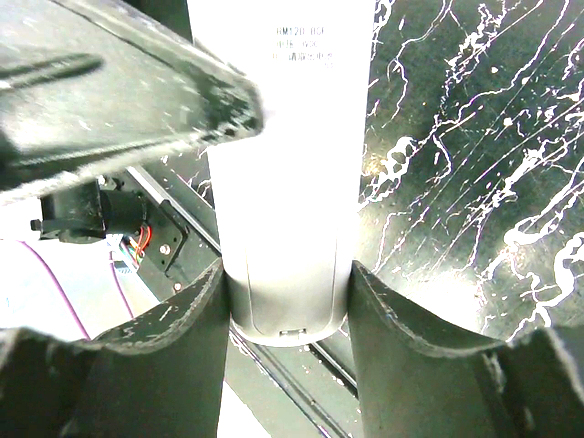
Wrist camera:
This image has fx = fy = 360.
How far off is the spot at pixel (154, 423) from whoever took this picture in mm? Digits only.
66
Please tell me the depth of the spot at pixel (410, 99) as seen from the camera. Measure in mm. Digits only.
350
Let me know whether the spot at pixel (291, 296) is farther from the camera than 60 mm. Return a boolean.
true
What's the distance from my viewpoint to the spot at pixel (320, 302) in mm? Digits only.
123
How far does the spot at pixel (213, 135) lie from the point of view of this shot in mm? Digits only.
81
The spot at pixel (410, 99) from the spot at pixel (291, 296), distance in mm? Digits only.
296
